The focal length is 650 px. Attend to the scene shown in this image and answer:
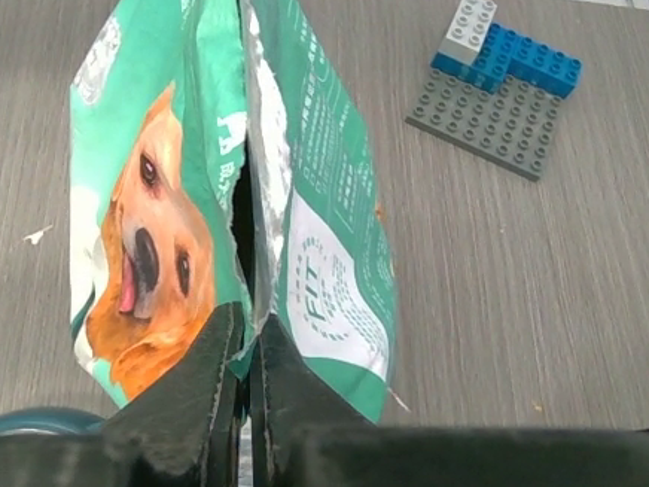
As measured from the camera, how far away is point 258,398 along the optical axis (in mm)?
93

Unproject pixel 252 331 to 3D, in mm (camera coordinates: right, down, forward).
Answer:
(-15, 17, 126)

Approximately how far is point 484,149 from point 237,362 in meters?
0.509

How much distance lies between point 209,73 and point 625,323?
506mm

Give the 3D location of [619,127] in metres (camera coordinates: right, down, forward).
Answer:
(0.277, -0.110, 0.641)

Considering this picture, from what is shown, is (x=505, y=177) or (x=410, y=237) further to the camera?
(x=505, y=177)

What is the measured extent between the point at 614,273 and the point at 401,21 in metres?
0.303

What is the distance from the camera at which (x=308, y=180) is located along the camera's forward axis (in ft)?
0.641

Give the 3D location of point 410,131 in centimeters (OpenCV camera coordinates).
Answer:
(7.4, -9.9, 58.4)

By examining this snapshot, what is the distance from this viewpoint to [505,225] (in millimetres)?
563

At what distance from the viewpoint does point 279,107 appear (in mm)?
127

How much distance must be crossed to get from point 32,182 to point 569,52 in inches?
20.73

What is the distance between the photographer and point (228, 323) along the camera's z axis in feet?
0.427

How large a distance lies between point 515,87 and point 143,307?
50.3cm

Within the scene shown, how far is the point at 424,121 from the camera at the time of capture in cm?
58.2

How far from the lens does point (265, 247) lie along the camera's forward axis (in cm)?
12.6

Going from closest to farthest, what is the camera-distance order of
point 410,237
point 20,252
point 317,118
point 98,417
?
1. point 317,118
2. point 98,417
3. point 20,252
4. point 410,237

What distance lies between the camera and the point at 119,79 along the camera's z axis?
24.6 centimetres

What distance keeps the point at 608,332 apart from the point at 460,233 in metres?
0.140

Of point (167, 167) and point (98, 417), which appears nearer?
point (167, 167)

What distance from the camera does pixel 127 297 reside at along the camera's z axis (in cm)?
21.8

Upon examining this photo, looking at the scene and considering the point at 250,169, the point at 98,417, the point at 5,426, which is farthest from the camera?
the point at 98,417

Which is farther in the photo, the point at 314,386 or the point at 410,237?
the point at 410,237
